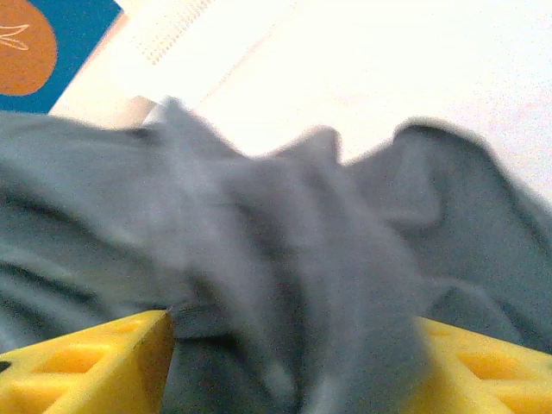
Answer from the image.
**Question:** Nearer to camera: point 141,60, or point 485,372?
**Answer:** It's point 485,372.

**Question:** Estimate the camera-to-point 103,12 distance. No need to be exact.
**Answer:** Roughly 0.63 metres from the viewpoint.

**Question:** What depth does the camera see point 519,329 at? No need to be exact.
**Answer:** Looks like 0.22 metres.

